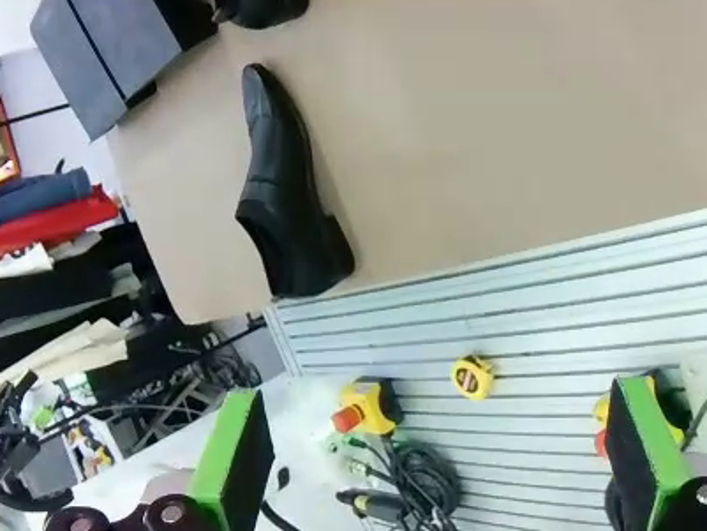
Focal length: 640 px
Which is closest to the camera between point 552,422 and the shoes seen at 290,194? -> The shoes seen at 290,194 is closer.
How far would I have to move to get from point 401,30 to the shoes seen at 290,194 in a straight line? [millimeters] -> Around 219 millimeters.
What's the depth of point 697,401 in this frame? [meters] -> Roughly 0.606 meters.
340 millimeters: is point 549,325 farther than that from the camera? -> yes
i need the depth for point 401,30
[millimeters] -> Approximately 561 millimeters.
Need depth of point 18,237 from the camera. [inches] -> 69.1 inches.
